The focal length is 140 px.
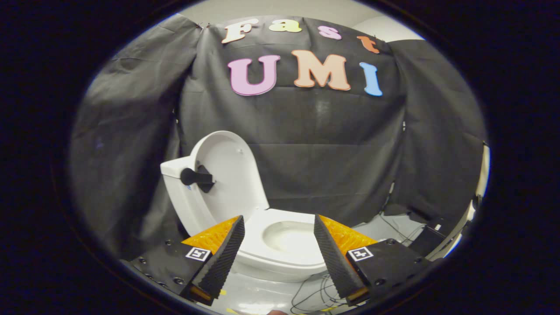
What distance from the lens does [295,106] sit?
2.409 ft

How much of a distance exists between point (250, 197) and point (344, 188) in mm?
603

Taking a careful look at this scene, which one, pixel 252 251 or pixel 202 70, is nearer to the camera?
pixel 252 251

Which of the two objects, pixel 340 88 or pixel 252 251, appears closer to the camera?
pixel 252 251

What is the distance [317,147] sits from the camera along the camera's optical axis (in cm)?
81.1

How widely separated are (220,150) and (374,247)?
1.639 ft

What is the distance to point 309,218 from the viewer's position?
54.8 cm

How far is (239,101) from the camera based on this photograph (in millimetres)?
727

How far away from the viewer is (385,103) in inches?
28.52

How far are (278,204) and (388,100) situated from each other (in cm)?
114.1

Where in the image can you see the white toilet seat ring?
[284,253]

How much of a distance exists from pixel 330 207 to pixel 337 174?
260 mm

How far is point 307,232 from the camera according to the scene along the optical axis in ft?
1.749

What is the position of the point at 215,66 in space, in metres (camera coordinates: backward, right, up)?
(-0.648, -0.445, 0.731)

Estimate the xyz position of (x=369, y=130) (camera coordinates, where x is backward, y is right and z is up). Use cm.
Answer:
(-79.1, 55.3, 24.3)

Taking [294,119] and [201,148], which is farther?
[294,119]

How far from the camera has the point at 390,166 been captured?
86.4 centimetres

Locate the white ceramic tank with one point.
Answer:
(177, 175)

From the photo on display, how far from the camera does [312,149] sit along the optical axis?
812 millimetres
